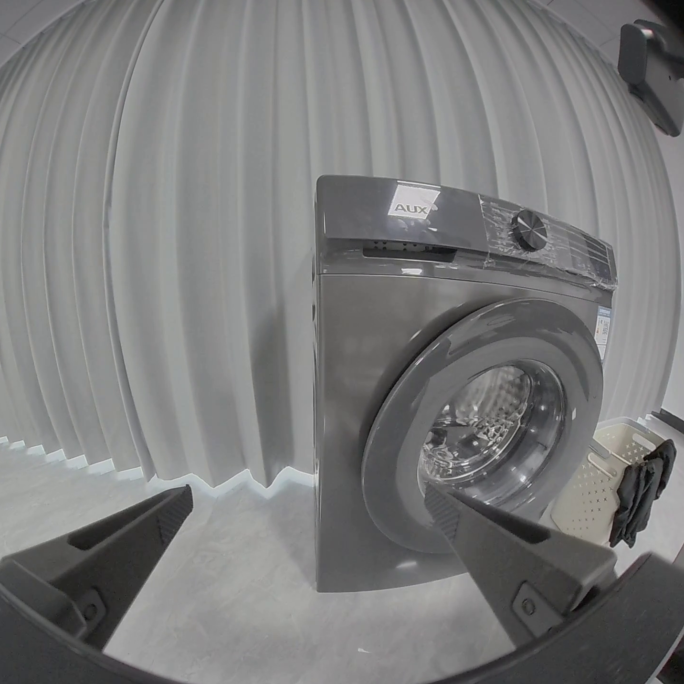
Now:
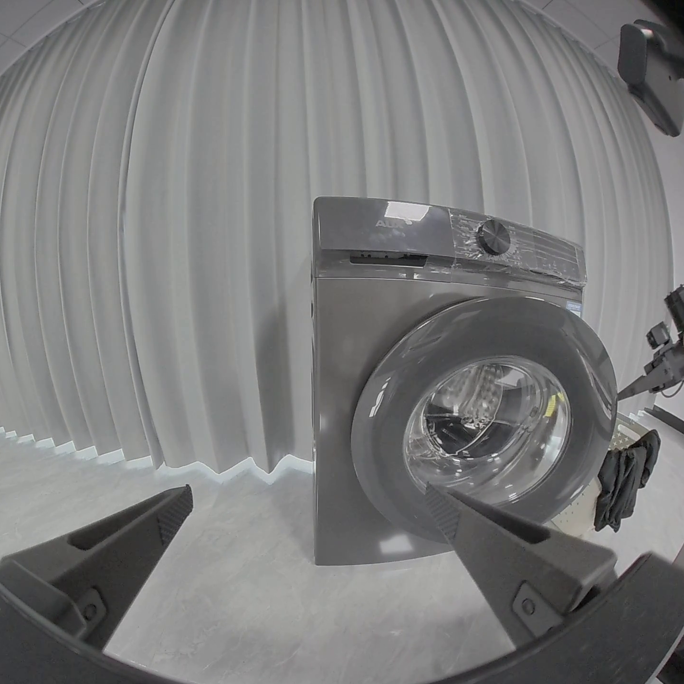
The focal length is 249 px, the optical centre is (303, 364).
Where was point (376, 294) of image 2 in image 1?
[394, 295]
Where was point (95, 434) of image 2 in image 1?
[84, 442]
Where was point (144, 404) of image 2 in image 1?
[133, 413]
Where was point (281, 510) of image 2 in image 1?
[280, 528]
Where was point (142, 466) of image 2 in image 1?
[133, 477]
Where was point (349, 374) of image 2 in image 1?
[359, 392]
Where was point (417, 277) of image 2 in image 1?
[438, 274]
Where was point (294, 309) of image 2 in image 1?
[293, 310]
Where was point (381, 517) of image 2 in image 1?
[389, 539]
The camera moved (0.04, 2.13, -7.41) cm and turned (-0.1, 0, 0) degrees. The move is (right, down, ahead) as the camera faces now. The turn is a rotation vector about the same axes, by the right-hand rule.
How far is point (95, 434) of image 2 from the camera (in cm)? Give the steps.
Match in image 1: (84, 442)
Lens distortion: too large to triangulate
Depth ≈ 94.3 cm
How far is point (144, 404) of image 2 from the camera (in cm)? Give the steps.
Match in image 1: (133, 413)
Lens distortion: too large to triangulate
Depth ≈ 85.8 cm
